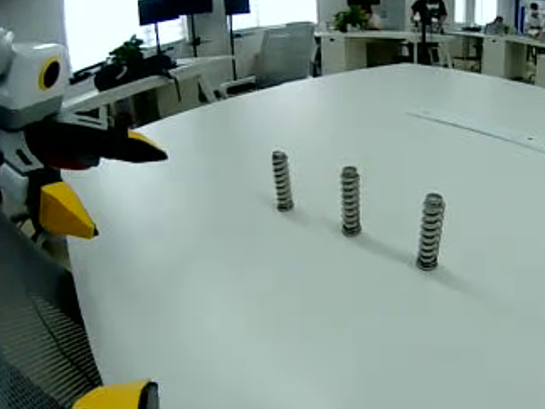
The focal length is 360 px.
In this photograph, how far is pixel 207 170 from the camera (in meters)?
0.47

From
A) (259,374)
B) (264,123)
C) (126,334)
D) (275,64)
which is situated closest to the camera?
(259,374)

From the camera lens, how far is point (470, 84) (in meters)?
0.80

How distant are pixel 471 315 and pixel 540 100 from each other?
0.77 meters

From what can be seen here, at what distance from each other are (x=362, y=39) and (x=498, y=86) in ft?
11.86

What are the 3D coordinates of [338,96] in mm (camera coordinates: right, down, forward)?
(141, -243, 757)

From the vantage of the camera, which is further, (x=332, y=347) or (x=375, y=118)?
(x=375, y=118)

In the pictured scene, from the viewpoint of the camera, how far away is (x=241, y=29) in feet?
15.52

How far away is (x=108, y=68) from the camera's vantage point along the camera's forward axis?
2.02 metres

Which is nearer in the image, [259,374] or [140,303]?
[259,374]

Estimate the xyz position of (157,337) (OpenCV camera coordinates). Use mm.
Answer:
(-86, 91, 230)

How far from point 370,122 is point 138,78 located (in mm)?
1967

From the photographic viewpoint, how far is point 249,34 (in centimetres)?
478.0

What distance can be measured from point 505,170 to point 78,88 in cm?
282.0

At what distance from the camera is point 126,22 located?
390.1 cm

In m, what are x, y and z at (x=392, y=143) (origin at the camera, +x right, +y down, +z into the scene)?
(0.167, -0.087, 0.473)

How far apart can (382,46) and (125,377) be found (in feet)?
15.52

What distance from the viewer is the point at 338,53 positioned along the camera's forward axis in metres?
3.91

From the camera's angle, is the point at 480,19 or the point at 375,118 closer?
the point at 375,118

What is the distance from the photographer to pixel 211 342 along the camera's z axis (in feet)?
0.72

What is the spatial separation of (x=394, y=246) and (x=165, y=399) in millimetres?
208

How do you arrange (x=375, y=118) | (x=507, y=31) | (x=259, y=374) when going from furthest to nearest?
(x=507, y=31) → (x=375, y=118) → (x=259, y=374)

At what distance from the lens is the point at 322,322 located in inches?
8.66
